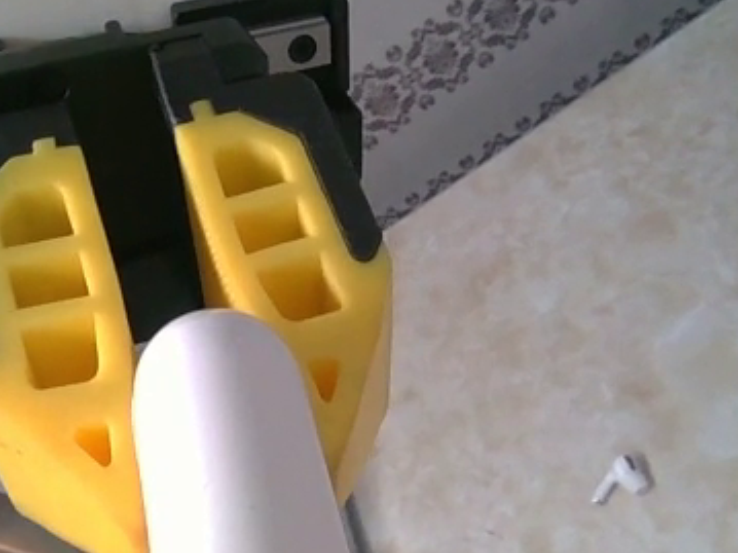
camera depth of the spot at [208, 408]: 0.087 m
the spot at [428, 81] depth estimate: 0.721 m
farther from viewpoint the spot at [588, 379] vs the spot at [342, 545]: The spot at [588, 379]
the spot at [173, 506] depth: 0.081 m
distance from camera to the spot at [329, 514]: 0.085 m
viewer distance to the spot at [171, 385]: 0.090 m
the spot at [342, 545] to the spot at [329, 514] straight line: 0.003 m
